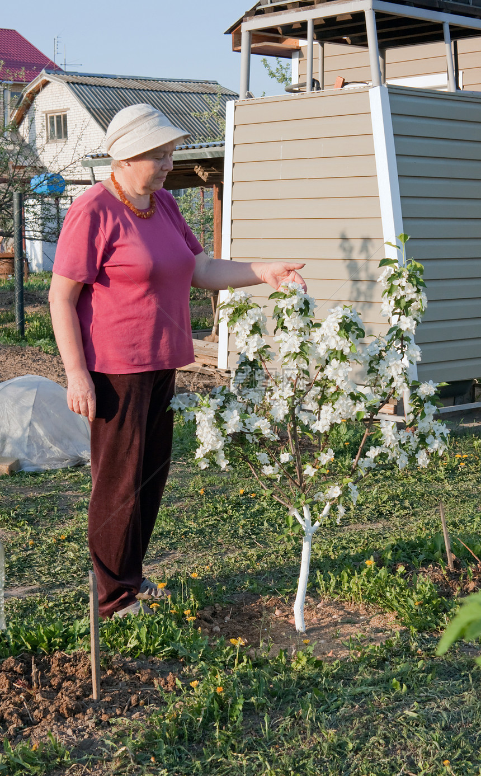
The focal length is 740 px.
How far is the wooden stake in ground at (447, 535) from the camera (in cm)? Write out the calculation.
Endpoints: (440, 499), (451, 570)
True size: about 32.3 cm
Size in pixels = sqrt((451 - 440)^2 + (570 - 499)^2) = 72 px
Distance = focal length * true size / size in pixels = 740 * 32.3 / 72 = 332.0 cm
